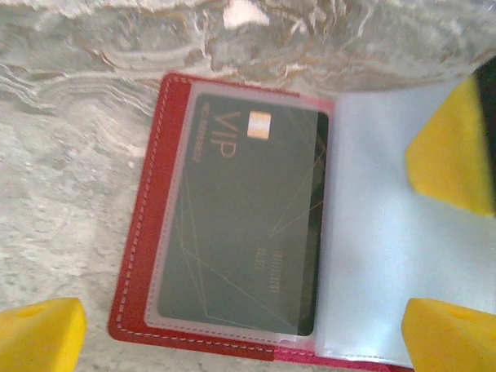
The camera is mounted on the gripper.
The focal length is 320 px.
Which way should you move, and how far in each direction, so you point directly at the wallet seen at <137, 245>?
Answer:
left 3.9 cm and up 0.4 cm
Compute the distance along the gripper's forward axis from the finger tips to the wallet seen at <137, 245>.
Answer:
3.0 cm
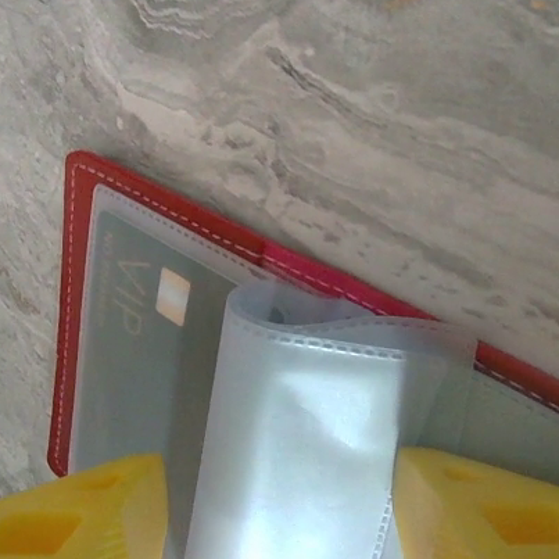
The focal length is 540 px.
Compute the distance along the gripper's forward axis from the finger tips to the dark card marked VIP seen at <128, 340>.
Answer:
4.8 cm
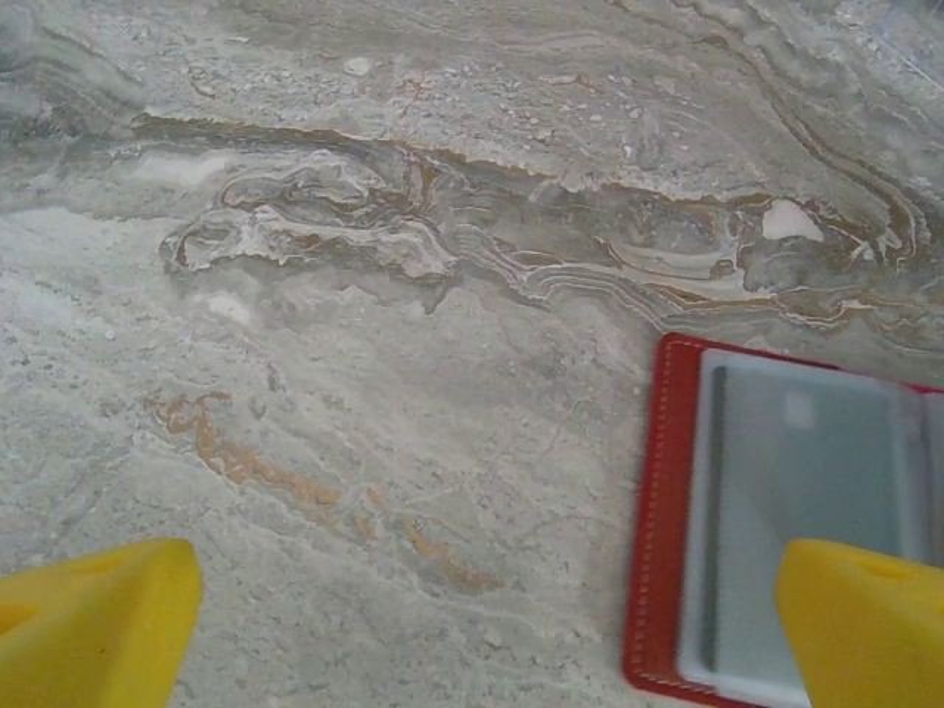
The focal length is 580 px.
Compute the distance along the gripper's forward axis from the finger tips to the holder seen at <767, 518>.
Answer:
6.6 cm
